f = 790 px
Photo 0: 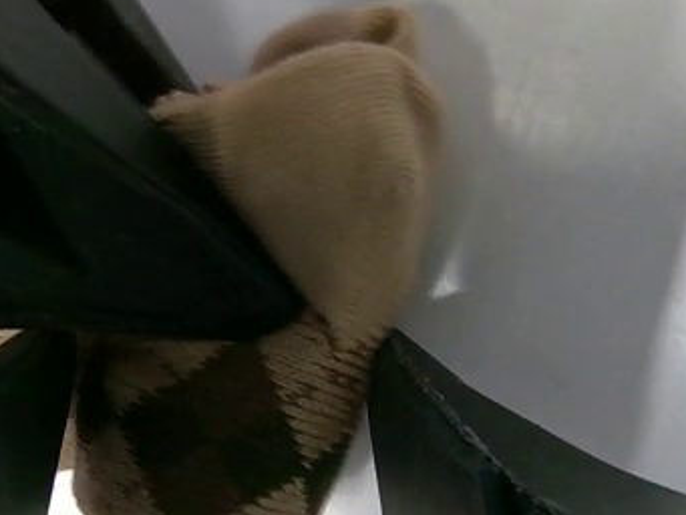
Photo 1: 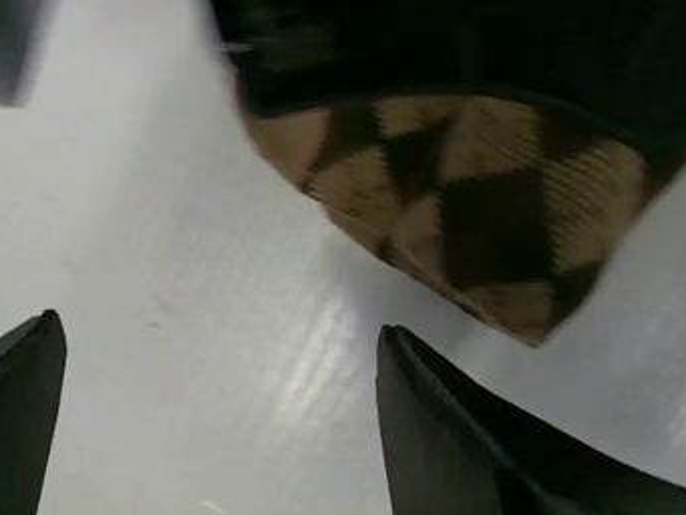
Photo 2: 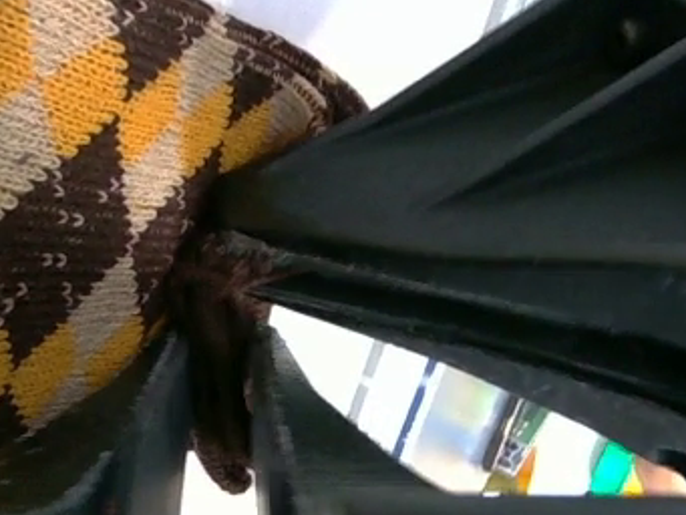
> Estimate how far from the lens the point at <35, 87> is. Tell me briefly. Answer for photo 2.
9.2 centimetres from the camera.
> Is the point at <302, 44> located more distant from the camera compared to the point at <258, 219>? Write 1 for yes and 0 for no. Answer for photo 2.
1
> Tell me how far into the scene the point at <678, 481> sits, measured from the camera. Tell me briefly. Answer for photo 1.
The depth is 22.8 centimetres.
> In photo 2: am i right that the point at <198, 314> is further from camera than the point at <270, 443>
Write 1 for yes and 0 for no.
1
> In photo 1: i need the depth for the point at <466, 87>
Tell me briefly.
Somewhere near 14.2 centimetres.
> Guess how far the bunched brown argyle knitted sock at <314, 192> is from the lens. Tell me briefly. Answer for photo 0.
Somewhere near 12.1 centimetres.
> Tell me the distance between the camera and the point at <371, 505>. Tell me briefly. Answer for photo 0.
That's 16.3 centimetres.
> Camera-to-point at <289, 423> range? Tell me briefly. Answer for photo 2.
The depth is 9.5 centimetres.
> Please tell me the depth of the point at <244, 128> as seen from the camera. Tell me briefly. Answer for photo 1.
It's roughly 24.6 centimetres from the lens.
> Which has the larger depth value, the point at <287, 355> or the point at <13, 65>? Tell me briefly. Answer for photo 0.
The point at <287, 355> is more distant.
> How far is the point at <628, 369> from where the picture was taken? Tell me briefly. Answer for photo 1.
22.9 centimetres or so.
